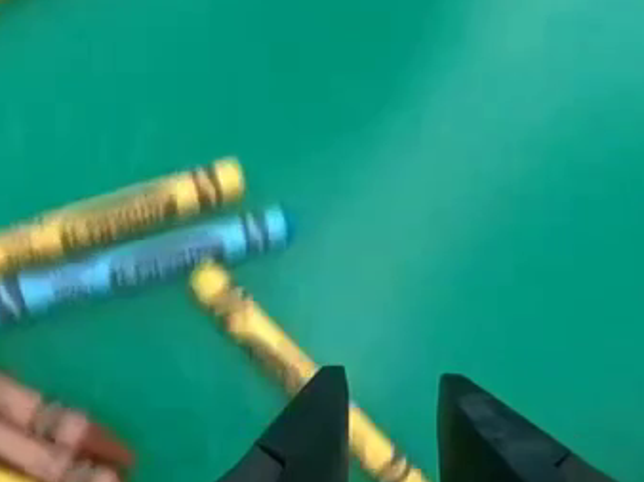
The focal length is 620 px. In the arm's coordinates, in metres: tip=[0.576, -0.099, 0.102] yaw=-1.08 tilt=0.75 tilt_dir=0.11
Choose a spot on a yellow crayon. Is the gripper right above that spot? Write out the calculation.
Yellow crayon: pixel (275, 353)
Where the gripper would land: (283, 440)
Offset right in the picture ≈ -0.005 m
Offset up in the picture ≈ 0.023 m
Picture right, in the arm's axes = (cos(yaw), sin(yaw)) = (cos(-1.08), sin(-1.08)) = (0.471, -0.882)
Picture up, in the arm's axes = (-sin(yaw), cos(yaw)) = (0.882, 0.471)
Move = offset right × picture right + offset up × picture up = -0.005 × (0.471, -0.882) + 0.023 × (0.882, 0.471) = (0.018, 0.015) m
Goal = tip + move = (0.576, -0.099) + (0.018, 0.015) = (0.594, -0.084) m
Length of the move = √(0.018² + 0.015²) = 0.023 m
Lined up (within 0.02 m)? 0.023 ≥ 0.02, so no
